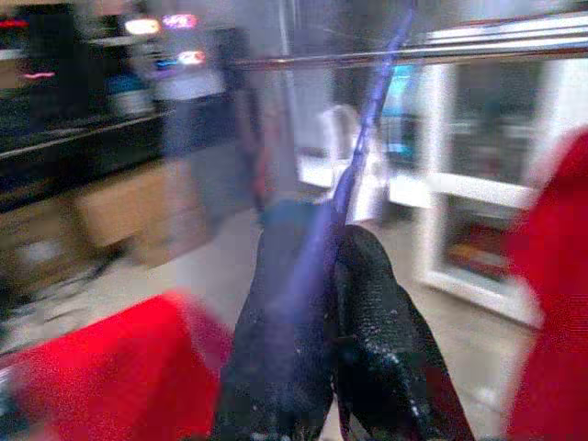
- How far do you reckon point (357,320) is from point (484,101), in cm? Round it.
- 97 centimetres.
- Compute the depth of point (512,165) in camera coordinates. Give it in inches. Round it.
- 35 inches.
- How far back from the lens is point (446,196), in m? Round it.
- 1.05 metres.
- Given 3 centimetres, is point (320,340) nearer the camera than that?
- Nope.
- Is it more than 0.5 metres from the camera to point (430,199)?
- Yep.
